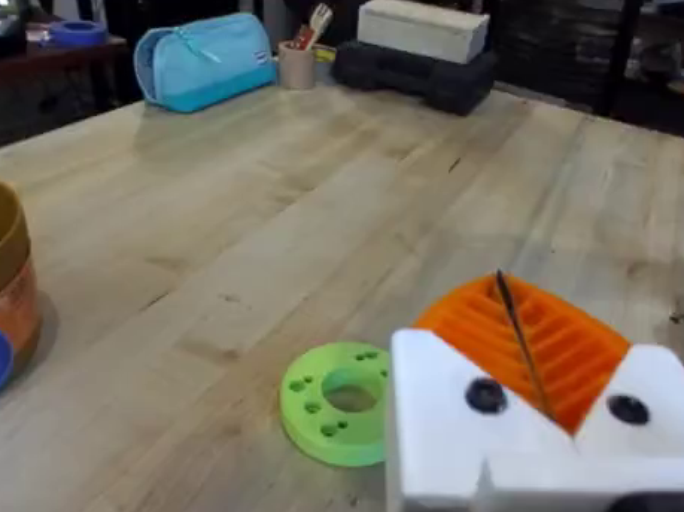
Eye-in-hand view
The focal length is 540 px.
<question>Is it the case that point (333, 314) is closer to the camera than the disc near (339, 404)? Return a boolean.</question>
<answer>False</answer>
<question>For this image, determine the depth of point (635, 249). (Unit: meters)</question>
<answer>It's about 0.539 m away.</answer>
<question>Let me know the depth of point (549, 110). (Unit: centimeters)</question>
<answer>I'd say 87.3 cm.</answer>
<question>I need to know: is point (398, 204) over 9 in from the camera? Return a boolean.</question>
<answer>True</answer>
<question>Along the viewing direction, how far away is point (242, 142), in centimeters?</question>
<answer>Estimated at 68.5 cm.</answer>
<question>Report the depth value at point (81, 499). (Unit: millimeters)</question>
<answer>293 mm from the camera.</answer>
